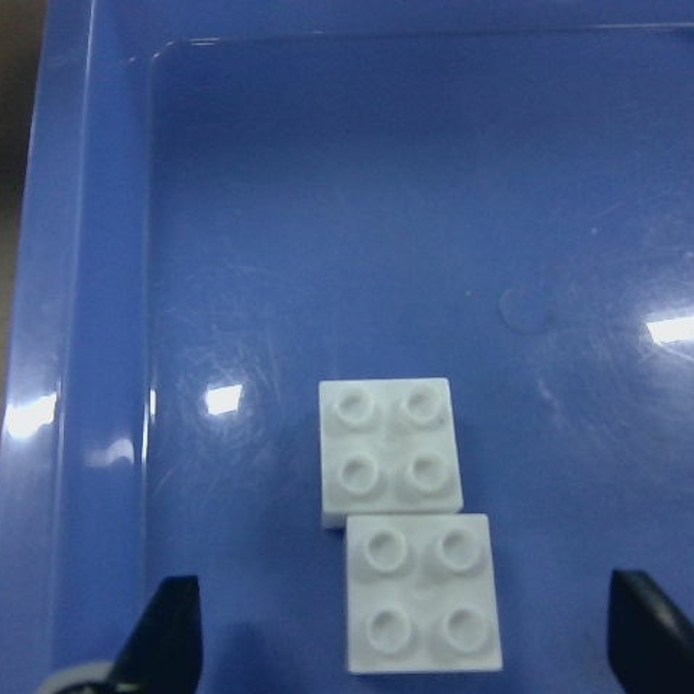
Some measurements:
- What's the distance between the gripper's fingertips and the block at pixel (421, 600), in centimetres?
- 1.9 centimetres
